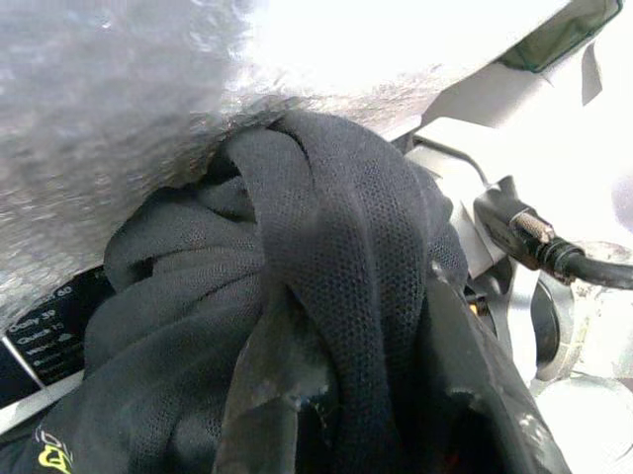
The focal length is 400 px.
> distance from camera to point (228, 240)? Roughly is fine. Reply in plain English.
Measured from the camera, point (228, 240) is 11 centimeters away.
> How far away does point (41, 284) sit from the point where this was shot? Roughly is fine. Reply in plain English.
The depth of point (41, 284) is 16 centimeters.
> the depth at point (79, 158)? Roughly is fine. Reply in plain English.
The estimated depth of point (79, 158) from the camera is 9 centimeters.
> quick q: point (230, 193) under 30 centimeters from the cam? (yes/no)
yes
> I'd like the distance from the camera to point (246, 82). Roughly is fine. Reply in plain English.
The z-distance from the camera to point (246, 82) is 9 centimeters.
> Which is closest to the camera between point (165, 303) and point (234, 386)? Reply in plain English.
Of point (165, 303) and point (234, 386), nearest the camera position is point (234, 386).
